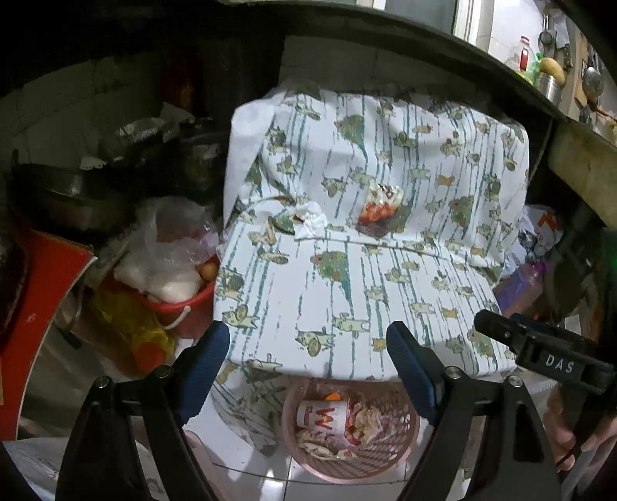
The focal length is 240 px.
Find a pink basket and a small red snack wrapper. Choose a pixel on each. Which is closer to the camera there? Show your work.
Pink basket: pixel (379, 454), depth ≈ 32.6 cm
Small red snack wrapper: pixel (380, 208), depth ≈ 44.5 cm
Compare the depths: 32.6 < 44.5
Closer: pink basket
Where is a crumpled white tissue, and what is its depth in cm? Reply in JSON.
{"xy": [311, 222], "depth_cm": 43.4}
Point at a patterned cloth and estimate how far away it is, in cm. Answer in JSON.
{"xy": [386, 278], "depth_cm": 40.7}
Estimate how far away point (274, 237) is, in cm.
43.2
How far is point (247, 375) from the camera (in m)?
0.337
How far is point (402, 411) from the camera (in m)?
0.366
